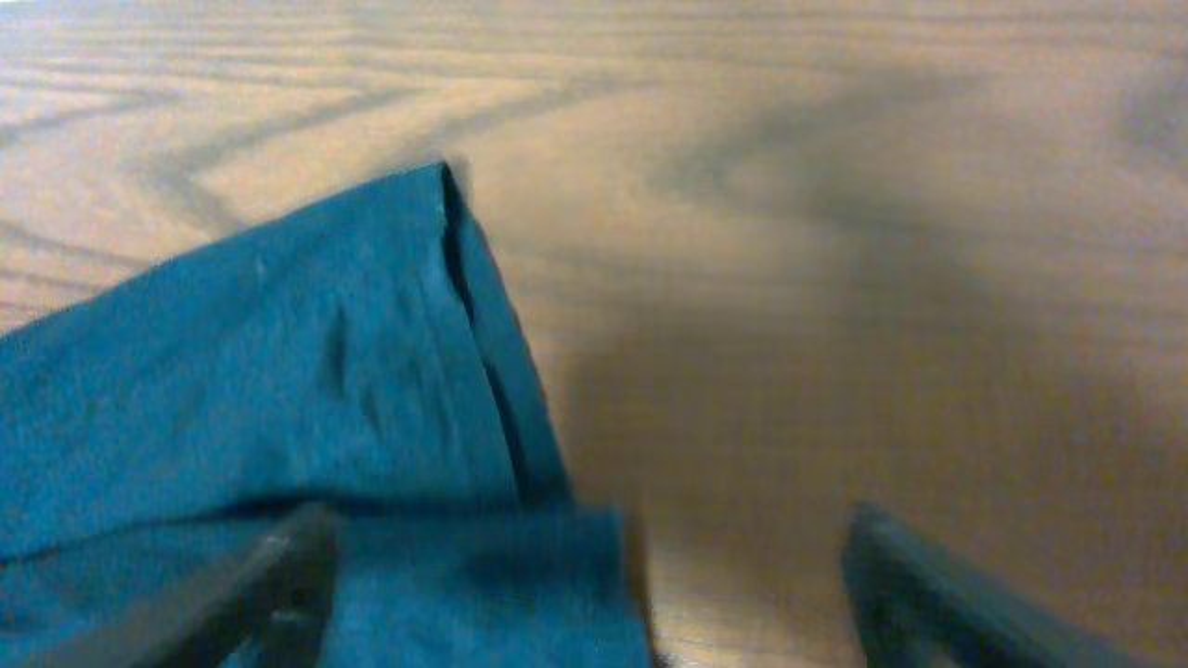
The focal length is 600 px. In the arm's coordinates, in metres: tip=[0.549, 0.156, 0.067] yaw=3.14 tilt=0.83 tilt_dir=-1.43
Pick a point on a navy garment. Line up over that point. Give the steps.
Navy garment: at (299, 370)
Going straight down, the gripper lands at: (629, 564)
Error right in the picture ≈ -0.103 m
Error up in the picture ≈ 0.057 m
Picture right, in the arm's axes = (cos(yaw), sin(yaw)) = (cos(3.14), sin(3.14)) = (-1.000, 0.002)
Picture up, in the arm's axes = (-sin(yaw), cos(yaw)) = (-0.002, -1.000)
Move = error right × picture right + error up × picture up = -0.103 × (-1.000, 0.002) + 0.057 × (-0.002, -1.000) = (0.103, -0.057) m
Goal = tip + move = (0.549, 0.156) + (0.103, -0.057) = (0.652, 0.099) m
Distance to move = √(0.103² + (-0.057)²) = 0.118 m
Already lined up (within 0.02 m)? 0.118 ≥ 0.02, so no
